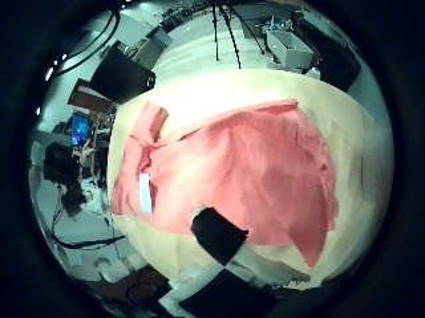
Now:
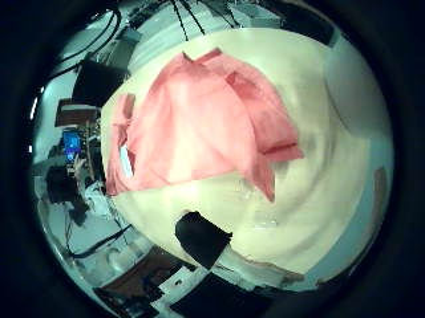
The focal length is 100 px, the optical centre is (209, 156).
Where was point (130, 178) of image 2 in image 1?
[147, 213]
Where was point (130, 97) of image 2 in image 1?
[162, 114]
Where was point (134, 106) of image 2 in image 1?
[164, 126]
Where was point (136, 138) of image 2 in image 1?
[165, 173]
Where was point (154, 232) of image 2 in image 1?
[157, 258]
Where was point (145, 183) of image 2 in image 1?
[170, 226]
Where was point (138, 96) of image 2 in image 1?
[172, 115]
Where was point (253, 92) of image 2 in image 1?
[318, 167]
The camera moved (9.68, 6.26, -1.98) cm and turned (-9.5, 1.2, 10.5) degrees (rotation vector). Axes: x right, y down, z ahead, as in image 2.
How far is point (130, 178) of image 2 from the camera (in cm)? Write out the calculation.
Match in image 1: (147, 213)
Lens distortion: too large to triangulate
Depth by eye ≈ 23.8 cm
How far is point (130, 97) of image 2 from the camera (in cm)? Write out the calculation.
Match in image 1: (162, 114)
Lens distortion: too large to triangulate
Depth by eye ≈ 22.9 cm
